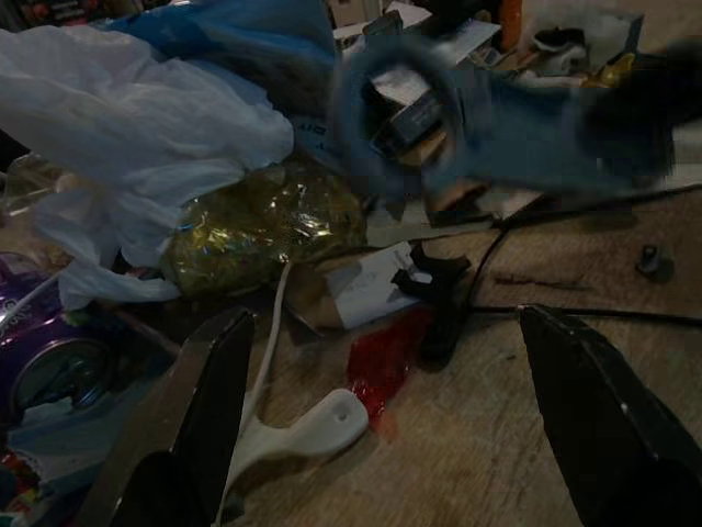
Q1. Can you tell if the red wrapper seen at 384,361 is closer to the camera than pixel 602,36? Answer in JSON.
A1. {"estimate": true}

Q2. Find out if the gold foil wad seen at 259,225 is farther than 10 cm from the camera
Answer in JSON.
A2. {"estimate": true}

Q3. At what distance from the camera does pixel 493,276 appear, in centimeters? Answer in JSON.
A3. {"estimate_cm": 24.7}

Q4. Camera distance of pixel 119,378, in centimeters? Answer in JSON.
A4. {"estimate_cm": 25.7}

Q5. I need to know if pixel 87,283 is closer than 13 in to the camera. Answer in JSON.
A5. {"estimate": true}

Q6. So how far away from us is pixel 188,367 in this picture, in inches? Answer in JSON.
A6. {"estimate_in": 3.1}

